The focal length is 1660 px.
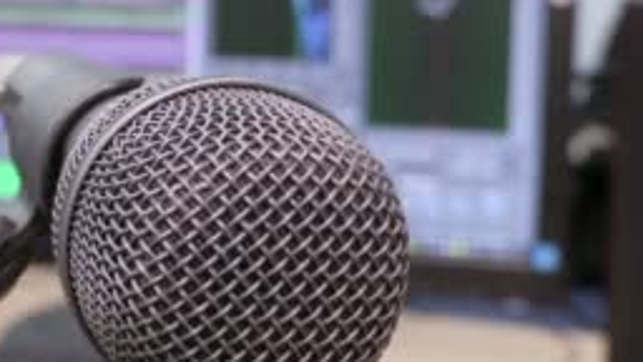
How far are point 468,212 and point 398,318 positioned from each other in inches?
25.8

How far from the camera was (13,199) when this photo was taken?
20.3 inches

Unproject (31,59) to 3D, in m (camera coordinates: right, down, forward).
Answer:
(-0.10, -0.04, 0.56)

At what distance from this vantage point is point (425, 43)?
43.6 inches

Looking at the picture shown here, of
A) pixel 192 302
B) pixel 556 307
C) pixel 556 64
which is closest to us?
pixel 192 302

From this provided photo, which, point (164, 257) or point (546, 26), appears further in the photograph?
point (546, 26)

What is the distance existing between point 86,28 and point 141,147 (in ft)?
2.36

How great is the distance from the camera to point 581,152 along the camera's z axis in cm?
131

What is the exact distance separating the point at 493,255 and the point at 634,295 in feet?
0.40

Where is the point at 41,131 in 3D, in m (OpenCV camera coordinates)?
(-0.09, -0.02, 0.51)

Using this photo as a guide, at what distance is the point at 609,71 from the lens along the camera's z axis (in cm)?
126

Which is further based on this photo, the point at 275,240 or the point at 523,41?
the point at 523,41

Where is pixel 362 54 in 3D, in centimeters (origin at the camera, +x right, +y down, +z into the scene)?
(3, -8, 112)

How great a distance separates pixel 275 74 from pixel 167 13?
3.4 inches

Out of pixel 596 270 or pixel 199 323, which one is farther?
pixel 596 270

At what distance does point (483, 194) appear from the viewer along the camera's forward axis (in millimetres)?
1124

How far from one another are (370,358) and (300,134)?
0.06m

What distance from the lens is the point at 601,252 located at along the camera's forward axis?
131 cm

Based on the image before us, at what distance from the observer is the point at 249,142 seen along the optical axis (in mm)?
452

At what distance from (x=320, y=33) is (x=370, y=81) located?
0.15ft

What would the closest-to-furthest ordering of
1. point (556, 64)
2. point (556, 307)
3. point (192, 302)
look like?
1. point (192, 302)
2. point (556, 64)
3. point (556, 307)

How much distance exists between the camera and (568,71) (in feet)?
3.58

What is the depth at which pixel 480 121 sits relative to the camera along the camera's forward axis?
111cm
